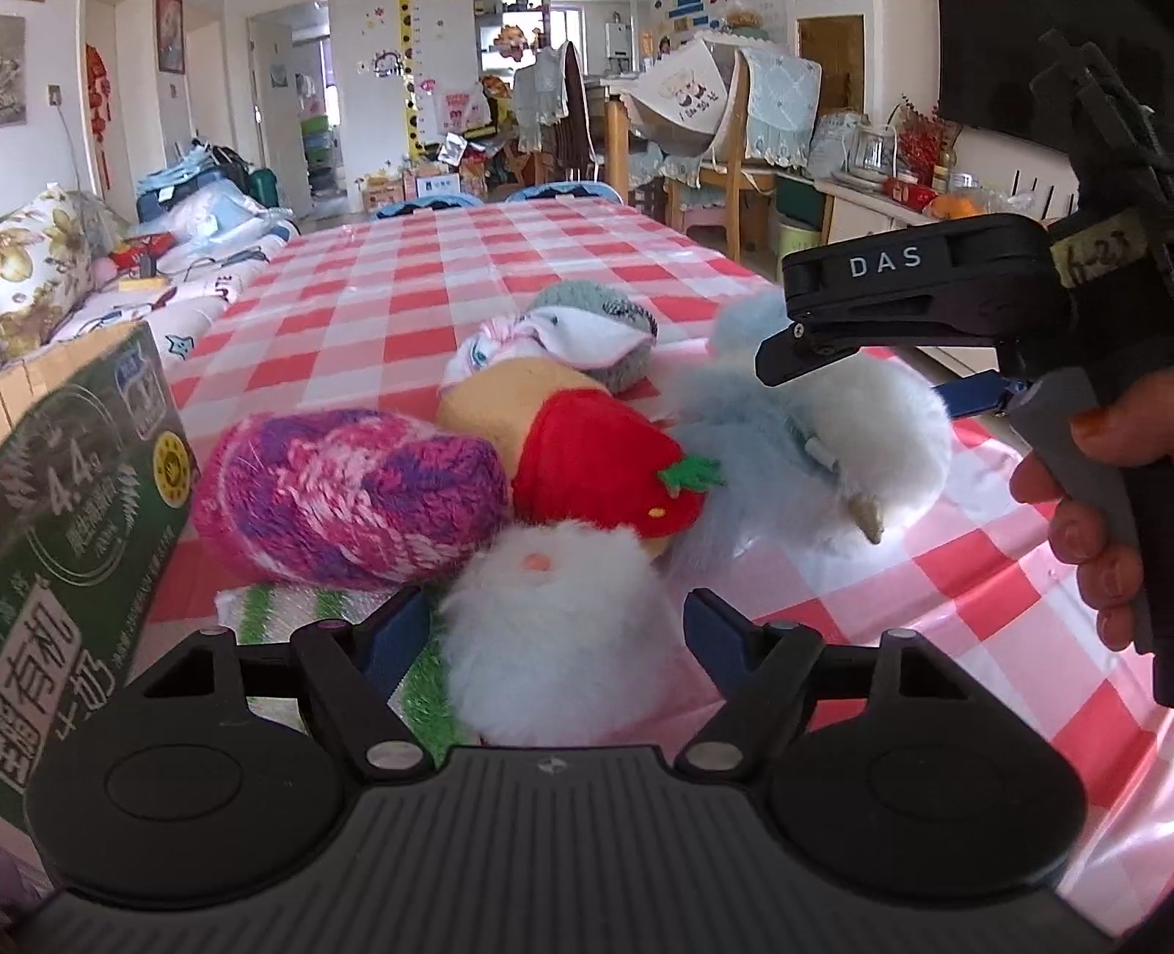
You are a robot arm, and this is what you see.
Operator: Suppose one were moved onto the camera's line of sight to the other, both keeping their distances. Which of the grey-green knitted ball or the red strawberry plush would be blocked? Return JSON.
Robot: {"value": "the grey-green knitted ball"}
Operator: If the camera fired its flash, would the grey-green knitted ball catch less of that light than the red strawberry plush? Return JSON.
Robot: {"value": "yes"}
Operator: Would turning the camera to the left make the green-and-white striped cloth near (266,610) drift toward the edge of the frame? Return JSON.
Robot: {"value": "no"}
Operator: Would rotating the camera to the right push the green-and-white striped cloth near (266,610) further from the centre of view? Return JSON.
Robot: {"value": "yes"}
